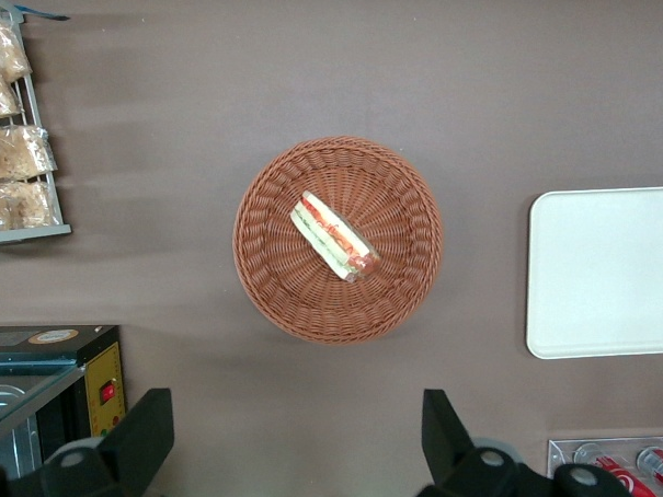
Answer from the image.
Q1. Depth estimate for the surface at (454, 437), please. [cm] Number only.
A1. 11.1

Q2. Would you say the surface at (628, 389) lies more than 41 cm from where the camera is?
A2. yep

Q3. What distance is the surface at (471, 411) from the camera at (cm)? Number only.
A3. 67.9

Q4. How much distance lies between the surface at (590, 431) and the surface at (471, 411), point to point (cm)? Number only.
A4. 19.1

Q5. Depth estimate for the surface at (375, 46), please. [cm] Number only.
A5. 59.0

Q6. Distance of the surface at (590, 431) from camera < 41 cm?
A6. nope

